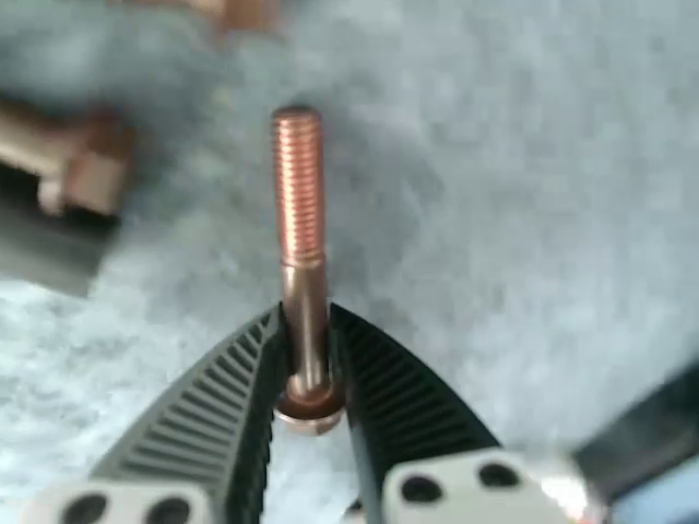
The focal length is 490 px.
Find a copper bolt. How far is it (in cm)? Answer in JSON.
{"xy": [298, 186], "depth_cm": 10.1}
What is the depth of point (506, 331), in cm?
14.4
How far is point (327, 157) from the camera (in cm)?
10.5
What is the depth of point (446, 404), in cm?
9.4
